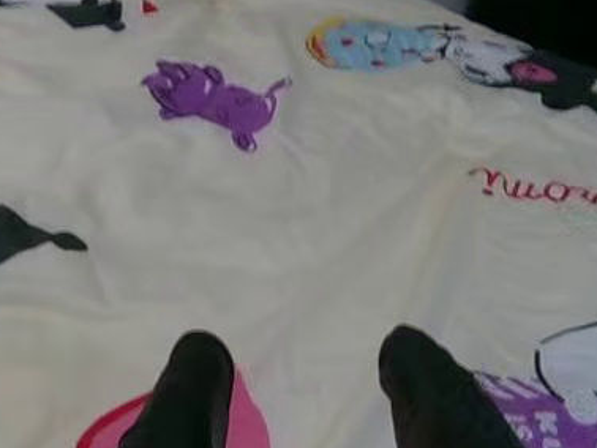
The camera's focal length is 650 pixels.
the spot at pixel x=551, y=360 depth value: 28 cm.
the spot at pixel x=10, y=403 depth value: 24 cm.
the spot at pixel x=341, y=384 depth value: 26 cm.
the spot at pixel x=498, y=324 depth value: 30 cm.
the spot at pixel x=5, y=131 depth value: 40 cm.
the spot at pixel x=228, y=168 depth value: 41 cm.
